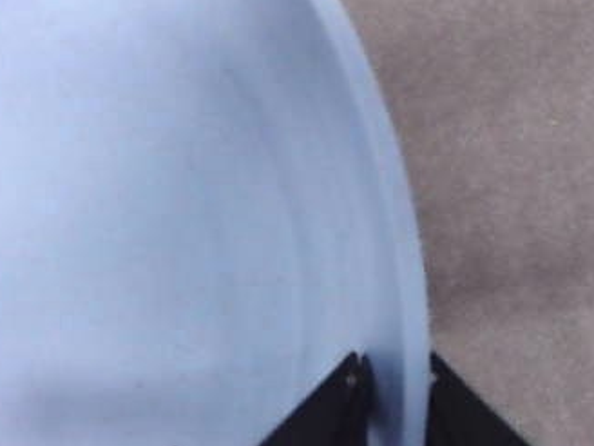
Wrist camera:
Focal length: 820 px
Which is nearer to the camera, would you say: the spot at (468, 98) or the blue plate seen at (35, 178)? Answer: The blue plate seen at (35, 178).
Please compute the straight-line distance between the blue plate seen at (35, 178) and the spot at (203, 388). Answer: 5.4 cm.
How far away from the viewer does the spot at (426, 272) sit? Answer: 34.3 cm.
the spot at (116, 356) further than 32 cm from cam Answer: Nope.
For the log: distance between the spot at (426, 272) and the spot at (468, 98)? Answer: 7.5 cm.
